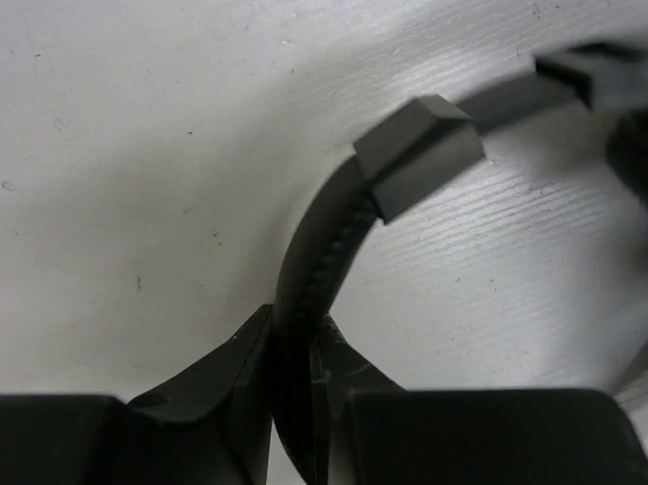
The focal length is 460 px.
Prompt: Does the small grey square block at (420, 154) have a width smaller than 0.046m?
Response: Yes

Prompt: in the image, relative to the thin round headband, is the small grey square block at (420, 154) left or right?
Response: Right

Prompt: Relative to the photo, should the thin round headband be pushed down or up so it arrives at the small grey square block at (420, 154)?
Response: Up

